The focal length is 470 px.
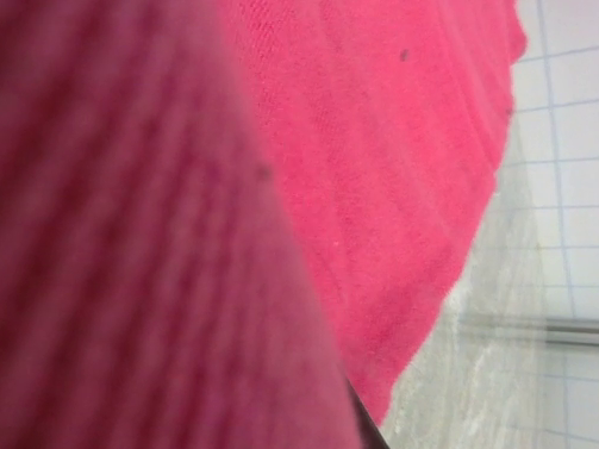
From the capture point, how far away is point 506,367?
1.239 feet

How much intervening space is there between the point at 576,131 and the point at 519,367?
0.893 feet

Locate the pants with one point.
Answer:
(379, 100)

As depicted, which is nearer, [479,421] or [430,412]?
[430,412]

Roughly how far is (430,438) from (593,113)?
0.45 metres

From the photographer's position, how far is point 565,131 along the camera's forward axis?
52.9cm

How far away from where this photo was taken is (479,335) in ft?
0.98

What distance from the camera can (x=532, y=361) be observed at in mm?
528

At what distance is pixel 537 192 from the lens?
23.45 inches

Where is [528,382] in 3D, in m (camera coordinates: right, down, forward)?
(0.230, 0.159, 0.479)

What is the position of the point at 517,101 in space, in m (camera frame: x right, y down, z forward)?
(0.244, -0.138, 0.523)

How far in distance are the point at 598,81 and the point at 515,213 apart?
0.540ft

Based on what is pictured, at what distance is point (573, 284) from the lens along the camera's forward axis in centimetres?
67.8

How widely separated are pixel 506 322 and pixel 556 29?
295mm

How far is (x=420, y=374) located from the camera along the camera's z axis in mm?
200

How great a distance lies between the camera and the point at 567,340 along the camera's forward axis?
0.71m
